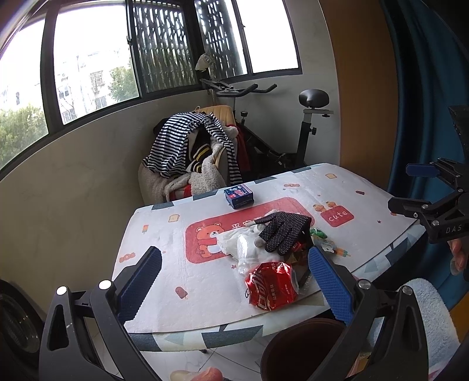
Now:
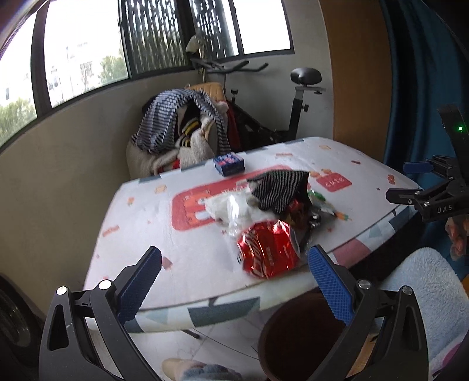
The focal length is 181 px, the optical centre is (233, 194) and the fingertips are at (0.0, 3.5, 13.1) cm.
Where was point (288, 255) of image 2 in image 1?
[289, 291]
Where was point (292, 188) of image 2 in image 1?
[296, 231]
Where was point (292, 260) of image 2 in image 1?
[292, 296]
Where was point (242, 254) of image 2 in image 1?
[249, 290]
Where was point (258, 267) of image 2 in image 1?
[262, 301]
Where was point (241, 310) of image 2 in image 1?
[248, 335]
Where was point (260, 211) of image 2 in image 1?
[266, 252]
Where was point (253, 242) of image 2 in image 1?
[259, 281]
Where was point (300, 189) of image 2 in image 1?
[303, 230]
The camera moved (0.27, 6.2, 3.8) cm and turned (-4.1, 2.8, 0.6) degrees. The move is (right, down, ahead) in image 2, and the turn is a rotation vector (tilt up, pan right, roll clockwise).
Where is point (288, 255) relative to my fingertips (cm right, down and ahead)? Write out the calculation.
Same point in image 1: (289, 291)
Lens distortion: too large to triangulate
Estimated depth ≈ 26.7 cm
Right of the camera ≈ 8.8 cm
Down from the camera ≈ 9.6 cm
Offset = (right, down, depth) - fingertips = (8.8, 9.6, 26.7) - (0.0, 3.5, 13.1) = (8.8, 6.1, 13.6) cm
If I closed now, would that point be between the fingertips? no
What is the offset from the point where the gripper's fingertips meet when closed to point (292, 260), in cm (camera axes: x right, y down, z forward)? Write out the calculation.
Same point in image 1: (292, 296)
Lens distortion: too large to triangulate
Estimated depth ≈ 26.3 cm
Right of the camera ≈ 9.3 cm
Down from the camera ≈ 10.5 cm
Offset = (right, down, depth) - fingertips = (9.3, 10.5, 26.3) - (0.0, 3.5, 13.1) = (9.3, 7.0, 13.2) cm
If I closed now, would that point be between the fingertips? no
